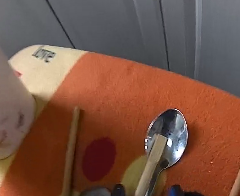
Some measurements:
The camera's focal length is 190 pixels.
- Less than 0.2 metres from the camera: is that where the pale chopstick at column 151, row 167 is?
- yes
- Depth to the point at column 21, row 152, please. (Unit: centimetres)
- About 17.4 centimetres.
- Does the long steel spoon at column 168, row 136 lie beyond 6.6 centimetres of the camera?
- yes
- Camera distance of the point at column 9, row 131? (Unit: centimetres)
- It's about 16.3 centimetres away.
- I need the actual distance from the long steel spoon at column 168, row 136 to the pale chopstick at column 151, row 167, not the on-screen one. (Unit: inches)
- Around 1.0 inches, point to point.
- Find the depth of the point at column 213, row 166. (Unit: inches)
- Around 4.5 inches.
